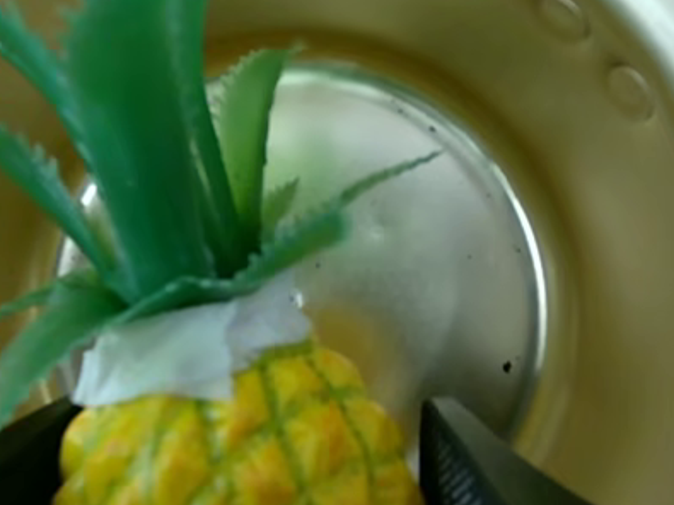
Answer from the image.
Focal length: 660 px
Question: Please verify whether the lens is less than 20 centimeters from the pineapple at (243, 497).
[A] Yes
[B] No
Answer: [A]

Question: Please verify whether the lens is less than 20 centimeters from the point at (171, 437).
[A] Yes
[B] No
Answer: [A]

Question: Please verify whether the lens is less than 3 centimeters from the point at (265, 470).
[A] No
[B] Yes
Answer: [A]

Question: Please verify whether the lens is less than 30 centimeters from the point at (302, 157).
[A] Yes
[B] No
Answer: [A]

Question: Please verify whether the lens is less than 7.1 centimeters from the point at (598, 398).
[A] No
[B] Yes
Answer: [A]

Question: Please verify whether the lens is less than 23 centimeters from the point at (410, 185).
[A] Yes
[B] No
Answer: [A]

